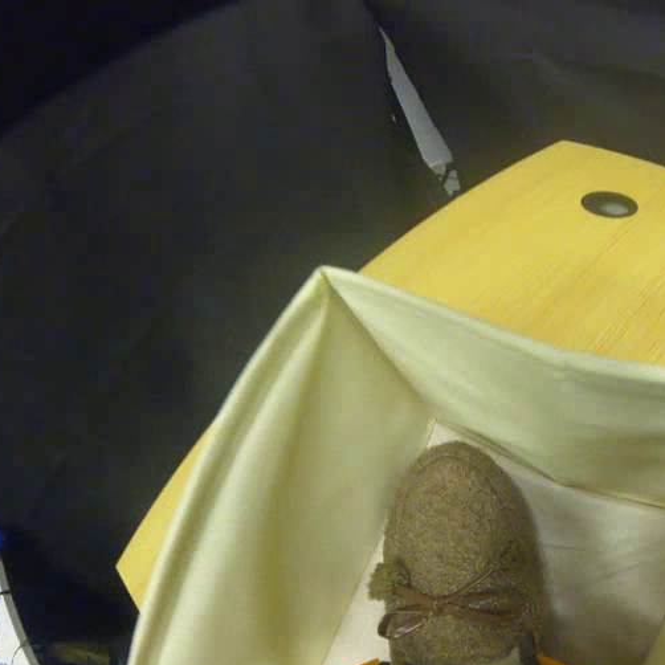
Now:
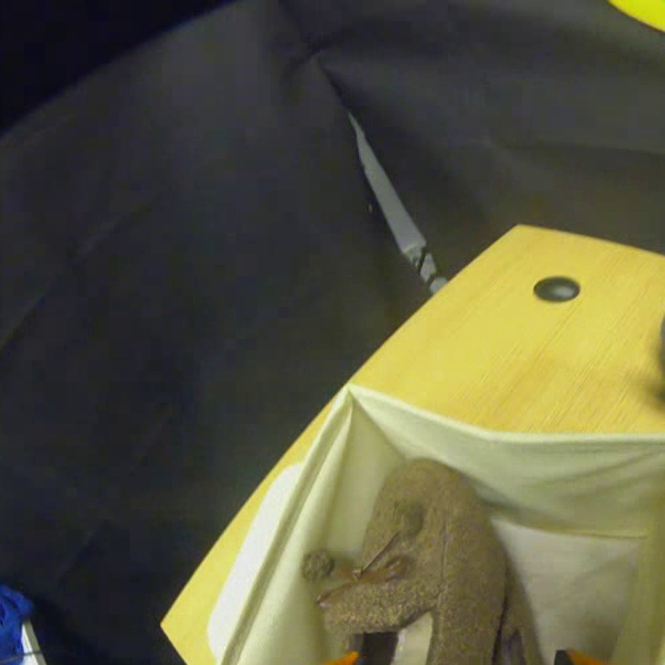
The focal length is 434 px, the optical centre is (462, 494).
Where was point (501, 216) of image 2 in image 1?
[543, 131]
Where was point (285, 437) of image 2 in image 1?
hidden
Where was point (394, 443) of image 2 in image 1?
[387, 353]
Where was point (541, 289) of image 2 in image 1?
[589, 202]
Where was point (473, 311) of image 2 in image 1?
[508, 214]
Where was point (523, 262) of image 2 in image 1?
[570, 174]
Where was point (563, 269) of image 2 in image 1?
[617, 186]
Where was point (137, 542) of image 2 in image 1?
[109, 467]
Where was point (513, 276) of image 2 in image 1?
[556, 185]
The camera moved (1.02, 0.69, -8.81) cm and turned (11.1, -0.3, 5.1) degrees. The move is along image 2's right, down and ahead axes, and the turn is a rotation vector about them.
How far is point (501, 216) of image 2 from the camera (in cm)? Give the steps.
In image 1: (543, 131)
Lens distortion: too large to triangulate
Depth: about 62.6 cm
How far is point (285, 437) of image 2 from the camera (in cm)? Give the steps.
In image 1: hidden, so can't triangulate
Depth: about 87.2 cm
